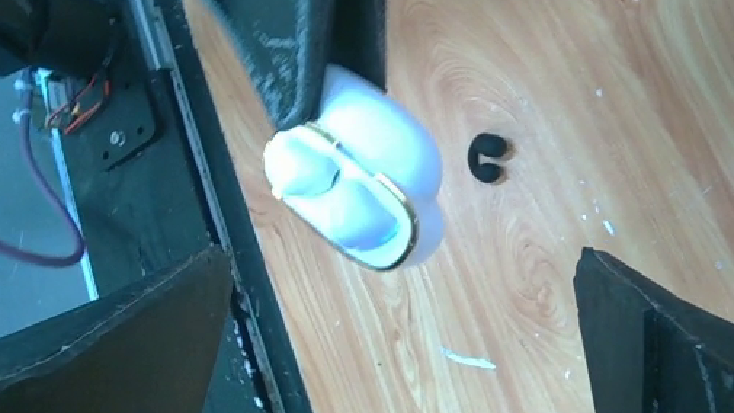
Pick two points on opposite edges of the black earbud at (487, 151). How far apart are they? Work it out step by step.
True size ≈ 2.6 cm
Edge pixels: (481, 180), (492, 133)
Size in pixels = √((492 - 481)² + (180 - 133)²) = 48 px
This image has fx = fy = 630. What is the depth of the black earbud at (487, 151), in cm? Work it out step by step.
Depth = focal length · true size / size in pixels = 630 · 2.6 / 48 = 34.1 cm
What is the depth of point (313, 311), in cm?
39.5
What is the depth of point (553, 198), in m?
0.334
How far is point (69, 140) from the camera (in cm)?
50.5
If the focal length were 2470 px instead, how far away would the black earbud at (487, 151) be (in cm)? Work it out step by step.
Depth = focal length · true size / size in pixels = 2470 · 2.6 / 48 = 133.8 cm
